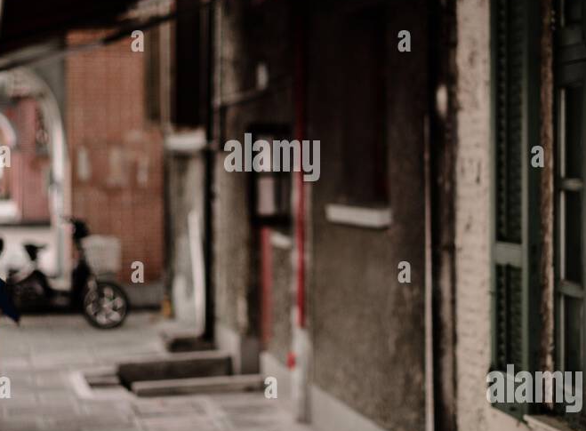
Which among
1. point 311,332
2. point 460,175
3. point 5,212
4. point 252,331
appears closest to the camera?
point 460,175

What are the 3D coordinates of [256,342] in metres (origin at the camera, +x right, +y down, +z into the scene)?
(-0.42, 1.46, 12.58)

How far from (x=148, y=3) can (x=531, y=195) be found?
4625 millimetres

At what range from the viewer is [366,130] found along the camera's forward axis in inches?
359

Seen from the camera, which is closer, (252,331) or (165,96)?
(252,331)

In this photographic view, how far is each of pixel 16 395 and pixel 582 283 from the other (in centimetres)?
408

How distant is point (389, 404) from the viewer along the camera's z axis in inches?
329

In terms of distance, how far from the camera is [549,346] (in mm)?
6075

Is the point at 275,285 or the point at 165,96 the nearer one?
the point at 275,285

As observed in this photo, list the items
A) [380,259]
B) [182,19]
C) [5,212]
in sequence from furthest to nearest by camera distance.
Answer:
1. [5,212]
2. [182,19]
3. [380,259]

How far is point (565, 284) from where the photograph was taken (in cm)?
589

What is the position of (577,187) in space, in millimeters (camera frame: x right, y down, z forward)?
(1478, -144, 5700)

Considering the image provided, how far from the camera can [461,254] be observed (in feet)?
23.0

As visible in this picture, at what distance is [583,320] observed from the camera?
5624mm

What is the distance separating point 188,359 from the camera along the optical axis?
479 inches

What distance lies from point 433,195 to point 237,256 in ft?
20.0

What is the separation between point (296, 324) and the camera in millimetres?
10700

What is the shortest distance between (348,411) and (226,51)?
19.1ft

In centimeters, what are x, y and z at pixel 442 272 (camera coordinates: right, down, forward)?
(98, 38, 723)

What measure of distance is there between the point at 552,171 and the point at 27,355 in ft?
10.8

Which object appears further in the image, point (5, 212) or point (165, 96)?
point (5, 212)

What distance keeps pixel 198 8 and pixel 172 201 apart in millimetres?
5920

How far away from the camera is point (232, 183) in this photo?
1328cm
